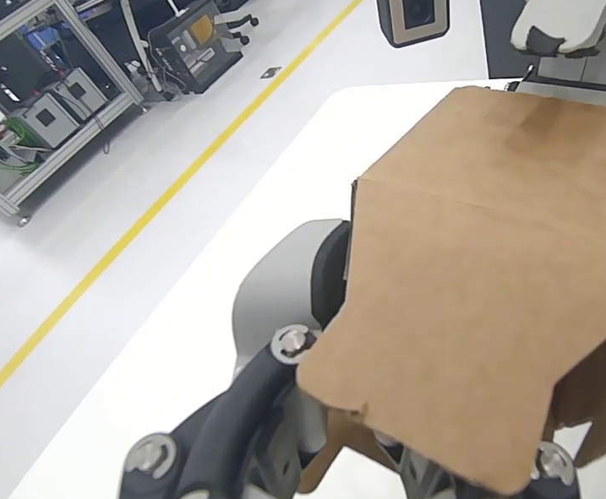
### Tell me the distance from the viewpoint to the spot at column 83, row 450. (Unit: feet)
Roughly 1.3 ft.

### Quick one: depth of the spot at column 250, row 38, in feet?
I'd say 10.3 ft.

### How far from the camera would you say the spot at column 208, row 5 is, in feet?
About 9.3 ft.

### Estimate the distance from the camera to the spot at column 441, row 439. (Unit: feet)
Roughly 0.2 ft from the viewpoint.

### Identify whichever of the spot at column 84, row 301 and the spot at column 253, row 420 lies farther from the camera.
The spot at column 84, row 301 is the farther one.

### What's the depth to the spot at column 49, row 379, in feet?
Approximately 5.2 ft.

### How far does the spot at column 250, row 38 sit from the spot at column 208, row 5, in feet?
Roughly 1.3 ft.

